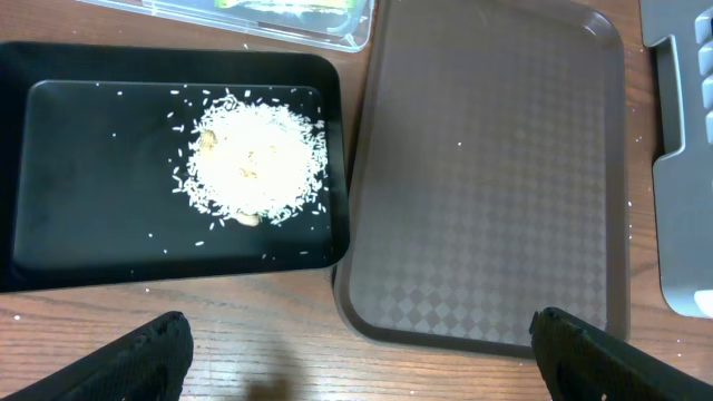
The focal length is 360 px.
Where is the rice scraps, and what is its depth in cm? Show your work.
Pixel: (251, 162)
Edge pixels: (193, 142), (321, 183)
Span in the image = sqrt((321 - 193)**2 + (183 - 142)**2) = 134 px
True span ~ 11.9 cm
Depth = focal length * true span / span in the image = 360 * 11.9 / 134 = 32.0 cm
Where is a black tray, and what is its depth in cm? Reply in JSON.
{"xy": [67, 241], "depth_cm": 28.6}
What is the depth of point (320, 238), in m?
0.326
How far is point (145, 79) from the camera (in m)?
0.317
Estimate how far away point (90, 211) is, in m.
0.293
